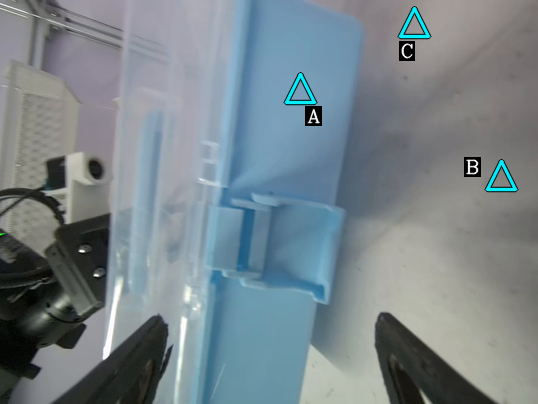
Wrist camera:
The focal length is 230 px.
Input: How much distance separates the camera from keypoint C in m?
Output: 0.143
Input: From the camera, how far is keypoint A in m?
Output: 0.101
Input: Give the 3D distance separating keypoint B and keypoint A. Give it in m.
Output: 0.099
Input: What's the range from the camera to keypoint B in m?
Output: 0.104
